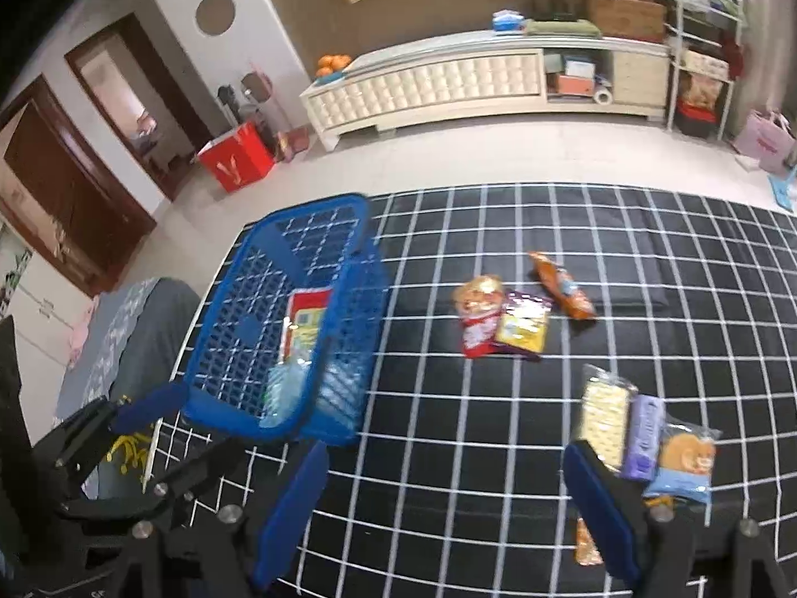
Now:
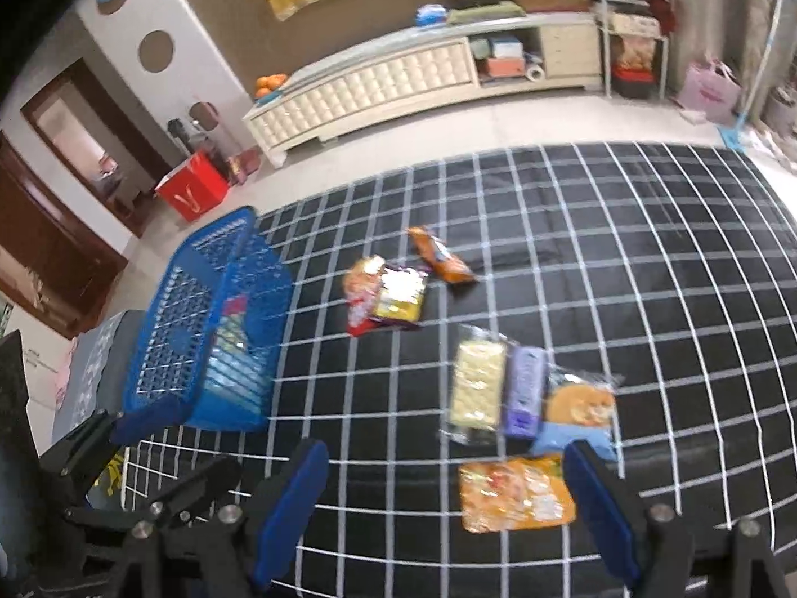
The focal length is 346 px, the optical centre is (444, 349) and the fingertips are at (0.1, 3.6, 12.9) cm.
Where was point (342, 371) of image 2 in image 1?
[455, 394]
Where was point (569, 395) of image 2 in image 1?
[681, 444]
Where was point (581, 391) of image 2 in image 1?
[690, 441]
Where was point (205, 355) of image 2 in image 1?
[319, 362]
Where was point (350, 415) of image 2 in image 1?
[463, 443]
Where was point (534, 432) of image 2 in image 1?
[651, 476]
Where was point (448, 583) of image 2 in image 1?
out of view
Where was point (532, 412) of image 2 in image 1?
[651, 457]
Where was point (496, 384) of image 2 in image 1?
[620, 428]
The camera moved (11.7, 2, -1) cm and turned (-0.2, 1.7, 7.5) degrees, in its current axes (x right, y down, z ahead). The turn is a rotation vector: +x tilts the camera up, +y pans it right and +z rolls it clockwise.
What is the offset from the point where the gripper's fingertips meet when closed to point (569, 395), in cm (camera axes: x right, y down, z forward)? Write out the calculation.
Match in image 1: (681, 444)
Lens distortion: too large to triangulate
Depth ≈ 27.3 cm
Right of the camera ≈ 10.5 cm
Down from the camera ≈ 3.8 cm
Offset = (right, down, depth) − fingertips = (10.5, 3.8, 27.3) − (0.1, 3.6, 12.9) = (10.4, 0.2, 14.4) cm
Is that point where the fingertips would close? no
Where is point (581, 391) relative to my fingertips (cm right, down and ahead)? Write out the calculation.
Match in image 1: (690, 441)
Lens distortion: too large to triangulate
Depth ≈ 27.0 cm
Right of the camera ≈ 11.4 cm
Down from the camera ≈ 3.4 cm
Offset = (right, down, depth) − fingertips = (11.4, 3.4, 27.0) − (0.1, 3.6, 12.9) = (11.3, -0.2, 14.1) cm
Is that point where the fingertips would close? no
